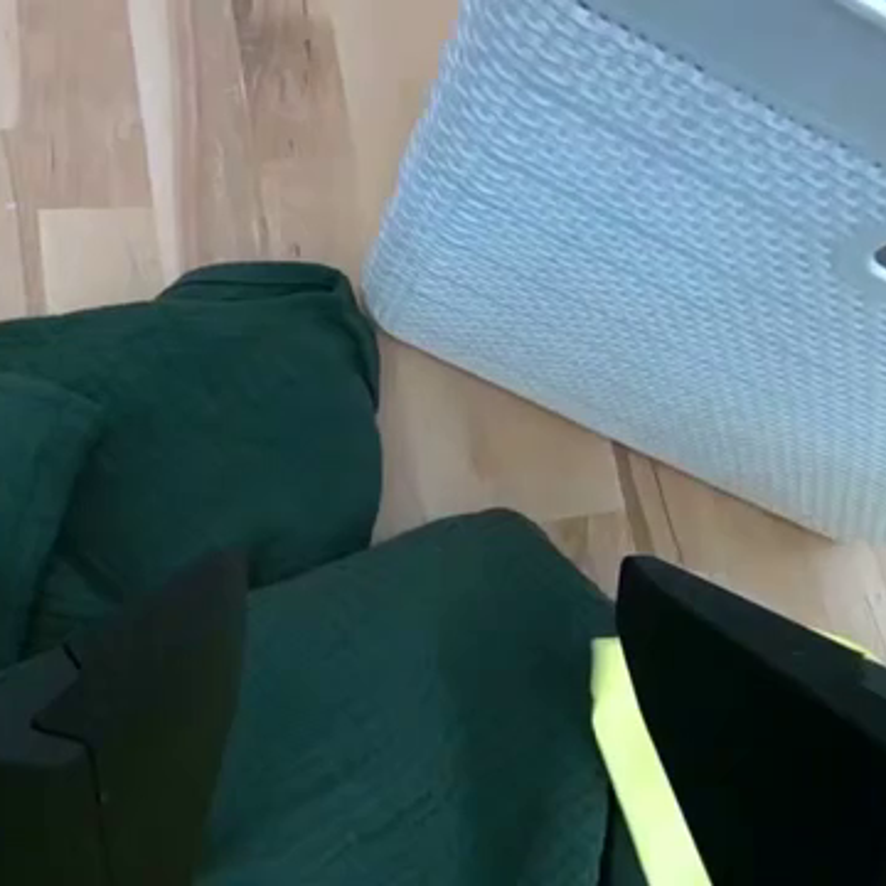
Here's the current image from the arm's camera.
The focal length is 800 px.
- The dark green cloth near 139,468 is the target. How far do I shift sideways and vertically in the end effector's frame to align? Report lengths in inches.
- left by 3.5 inches; down by 1.9 inches
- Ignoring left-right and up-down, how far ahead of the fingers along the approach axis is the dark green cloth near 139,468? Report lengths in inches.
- 6.3 inches
